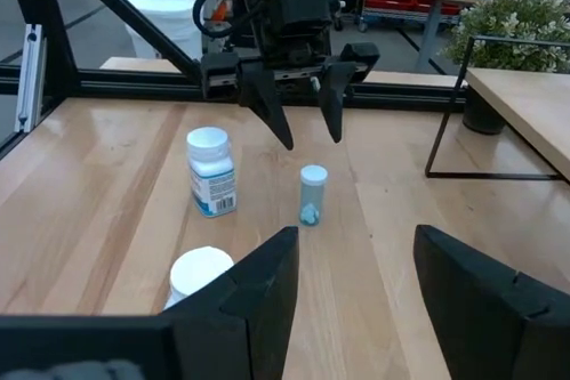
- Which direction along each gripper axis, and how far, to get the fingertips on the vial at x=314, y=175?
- 0.017 metres left; 0.071 metres down; 0.246 metres forward
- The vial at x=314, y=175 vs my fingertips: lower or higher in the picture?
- Higher
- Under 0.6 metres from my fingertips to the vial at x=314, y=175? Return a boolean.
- True
